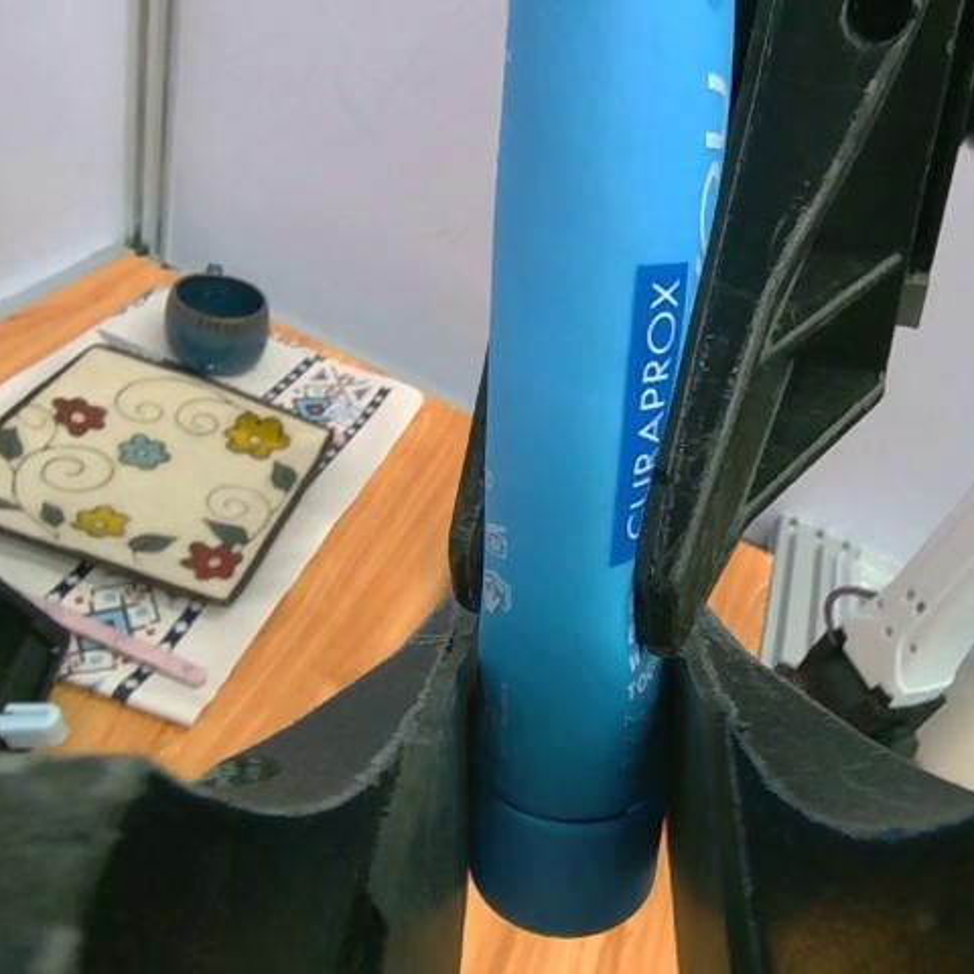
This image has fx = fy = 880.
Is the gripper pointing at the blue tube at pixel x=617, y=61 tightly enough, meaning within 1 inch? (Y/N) N
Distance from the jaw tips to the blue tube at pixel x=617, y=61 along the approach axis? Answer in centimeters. 0.5 centimeters or so.
